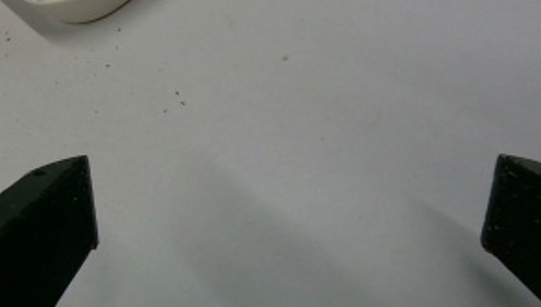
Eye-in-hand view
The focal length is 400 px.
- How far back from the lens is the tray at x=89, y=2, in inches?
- 6.8 inches.
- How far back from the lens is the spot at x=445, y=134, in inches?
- 5.1 inches.
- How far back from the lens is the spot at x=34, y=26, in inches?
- 7.6 inches.
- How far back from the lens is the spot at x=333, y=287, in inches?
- 4.3 inches.
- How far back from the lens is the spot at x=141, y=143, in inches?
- 5.7 inches.
